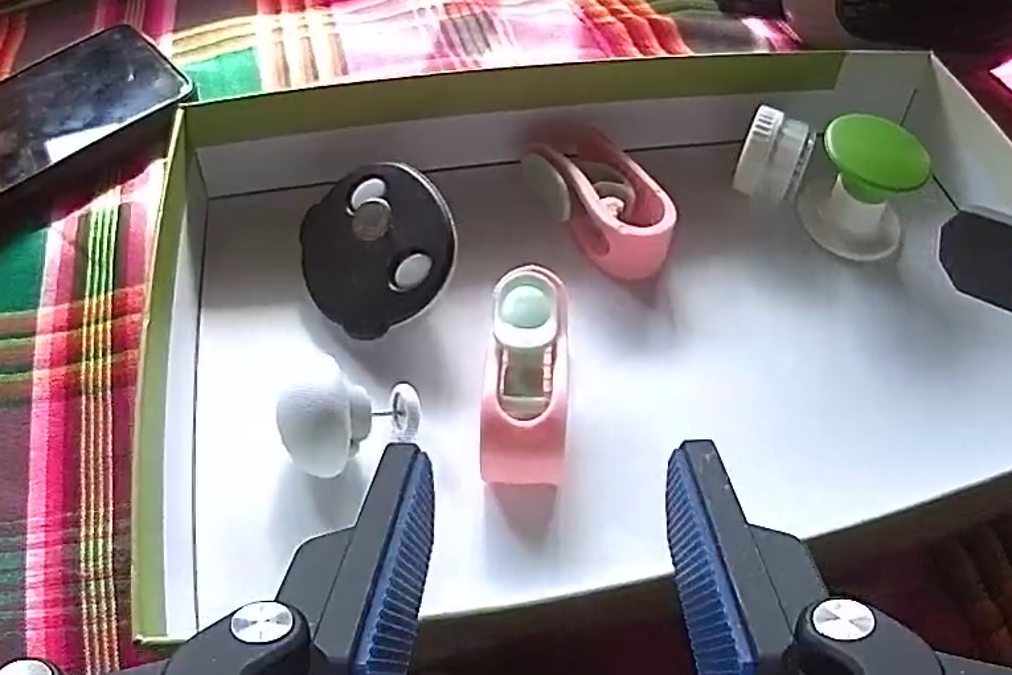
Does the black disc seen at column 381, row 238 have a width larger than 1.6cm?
Yes.
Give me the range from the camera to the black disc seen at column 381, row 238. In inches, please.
I'd say 7.8in.
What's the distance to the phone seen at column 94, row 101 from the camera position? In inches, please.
Maybe 9.7in.
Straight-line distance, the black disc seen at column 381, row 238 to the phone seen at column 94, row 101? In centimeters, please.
The distance is about 13.4cm.
